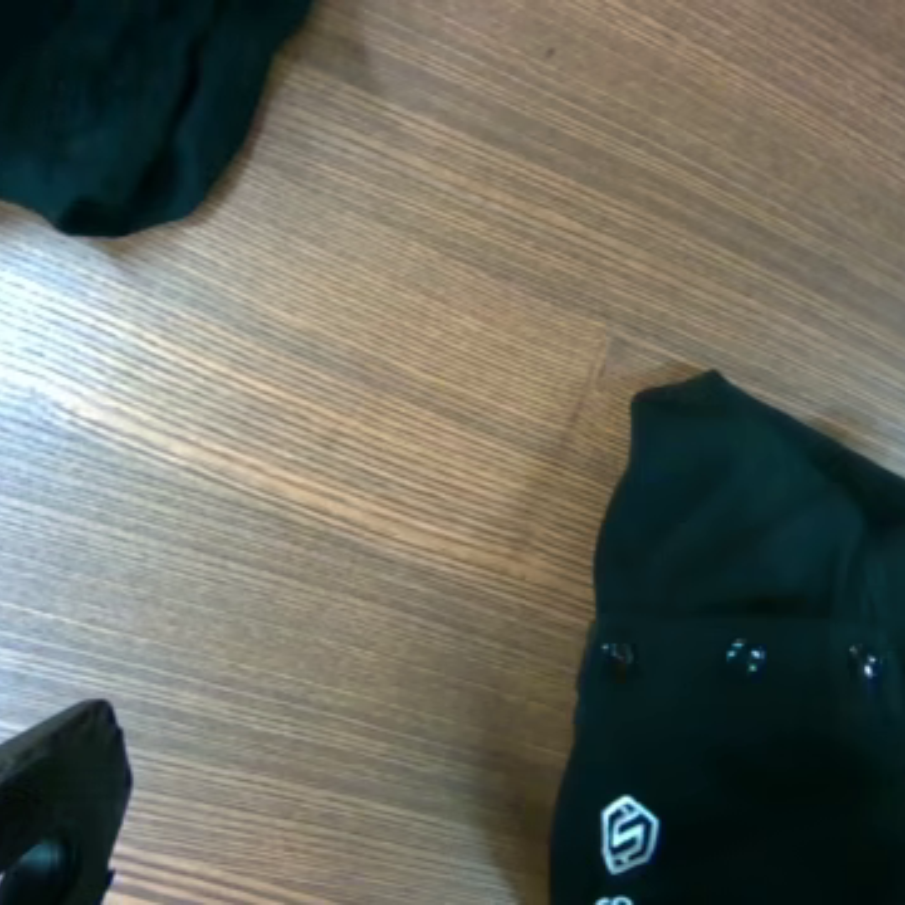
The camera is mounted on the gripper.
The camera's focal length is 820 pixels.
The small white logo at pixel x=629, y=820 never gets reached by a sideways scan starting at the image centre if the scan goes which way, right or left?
left
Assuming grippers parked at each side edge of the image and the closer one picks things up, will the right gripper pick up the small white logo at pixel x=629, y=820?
yes
